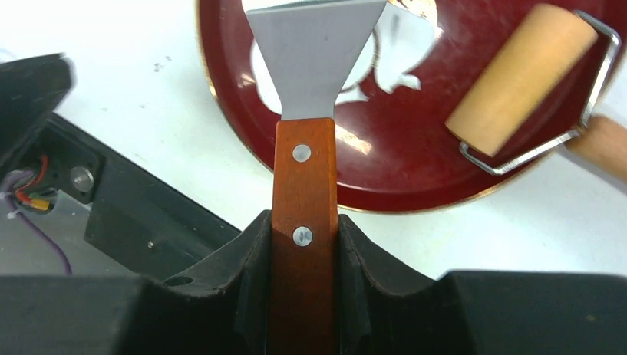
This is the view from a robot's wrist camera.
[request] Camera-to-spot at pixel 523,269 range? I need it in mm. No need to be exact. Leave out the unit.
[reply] 290
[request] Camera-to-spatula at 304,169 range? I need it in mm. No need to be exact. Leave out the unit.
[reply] 125
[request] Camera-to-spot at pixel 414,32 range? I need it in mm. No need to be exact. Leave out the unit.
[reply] 251
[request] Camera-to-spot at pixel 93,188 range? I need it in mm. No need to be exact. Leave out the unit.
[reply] 375
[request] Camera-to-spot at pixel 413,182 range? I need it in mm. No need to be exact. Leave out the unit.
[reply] 287
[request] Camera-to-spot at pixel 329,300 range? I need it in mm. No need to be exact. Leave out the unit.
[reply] 106
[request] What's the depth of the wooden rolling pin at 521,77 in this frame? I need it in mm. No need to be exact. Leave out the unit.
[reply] 215
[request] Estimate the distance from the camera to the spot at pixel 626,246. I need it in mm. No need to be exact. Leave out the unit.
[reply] 264
